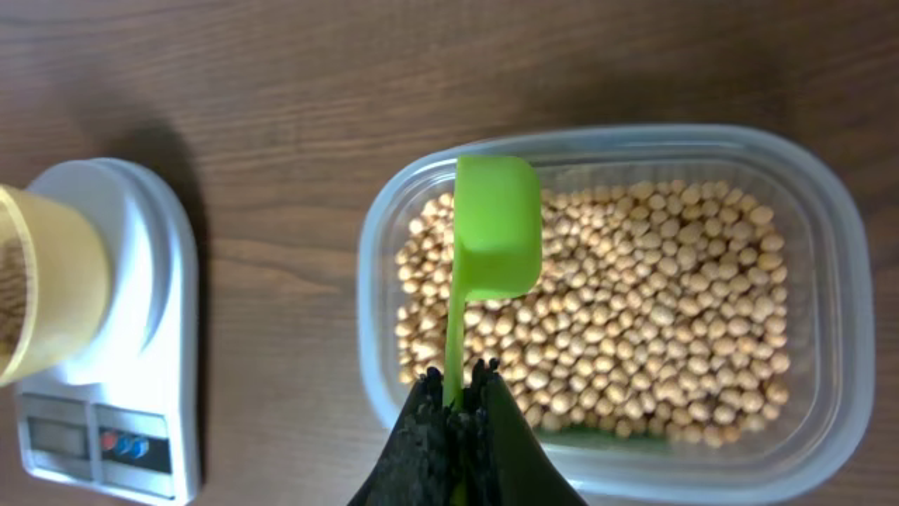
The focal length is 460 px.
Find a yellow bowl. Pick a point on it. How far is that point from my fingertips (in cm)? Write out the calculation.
Where the fingertips would meet: pixel (444, 417), depth ≈ 9.5 cm
Yellow bowl: pixel (66, 260), depth ≈ 24.4 cm
Forward = object depth − fingertip depth = 24.4 − 9.5 = 14.9 cm
Right of the fingertips ≈ -20.5 cm
Down from the fingertips ≈ -2.9 cm
Distance = √(forward² + right² + down²) = √(14.9² + (-20.5)² + (-2.9)²) = 25.5 cm
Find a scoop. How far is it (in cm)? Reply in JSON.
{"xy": [497, 259], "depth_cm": 11.3}
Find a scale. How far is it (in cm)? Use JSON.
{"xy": [107, 406], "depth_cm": 29.4}
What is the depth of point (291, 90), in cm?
27.9
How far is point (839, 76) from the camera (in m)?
0.189
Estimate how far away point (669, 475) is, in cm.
14.2
